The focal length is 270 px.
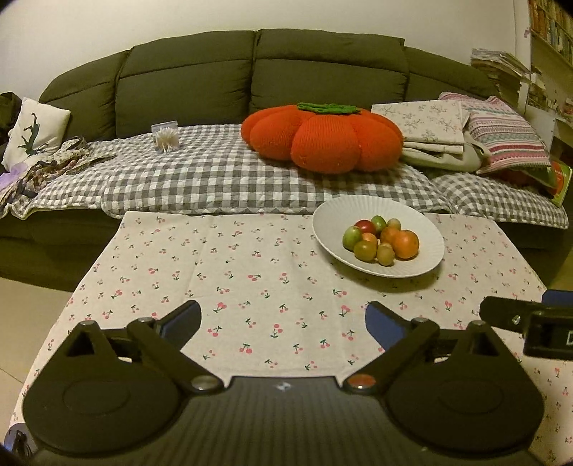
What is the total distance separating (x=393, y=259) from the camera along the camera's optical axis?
0.348 metres

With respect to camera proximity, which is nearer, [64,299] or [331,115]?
[331,115]

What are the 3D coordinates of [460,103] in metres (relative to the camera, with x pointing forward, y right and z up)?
(0.598, 0.536, 0.418)

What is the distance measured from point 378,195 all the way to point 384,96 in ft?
1.888

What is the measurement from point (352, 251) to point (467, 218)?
299mm

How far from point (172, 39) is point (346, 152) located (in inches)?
38.41

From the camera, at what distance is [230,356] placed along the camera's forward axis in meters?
0.259

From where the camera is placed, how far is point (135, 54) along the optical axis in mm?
817

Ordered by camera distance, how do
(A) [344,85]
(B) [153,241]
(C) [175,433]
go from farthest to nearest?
(A) [344,85]
(B) [153,241]
(C) [175,433]

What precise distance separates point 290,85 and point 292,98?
52mm

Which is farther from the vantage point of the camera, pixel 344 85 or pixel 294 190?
pixel 344 85

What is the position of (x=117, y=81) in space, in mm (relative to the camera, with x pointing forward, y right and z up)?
(822, -707, 681)

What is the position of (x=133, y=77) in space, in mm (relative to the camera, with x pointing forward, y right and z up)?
(821, -620, 675)

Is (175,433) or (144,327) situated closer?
(175,433)

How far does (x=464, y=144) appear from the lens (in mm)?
560

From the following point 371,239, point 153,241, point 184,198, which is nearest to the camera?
point 371,239

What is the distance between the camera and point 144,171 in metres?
0.495

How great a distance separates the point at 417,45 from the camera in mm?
880

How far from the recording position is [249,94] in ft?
2.909

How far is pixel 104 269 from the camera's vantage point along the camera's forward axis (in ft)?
1.150

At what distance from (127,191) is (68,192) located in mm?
207

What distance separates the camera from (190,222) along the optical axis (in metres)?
0.460

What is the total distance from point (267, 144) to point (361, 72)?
627 mm
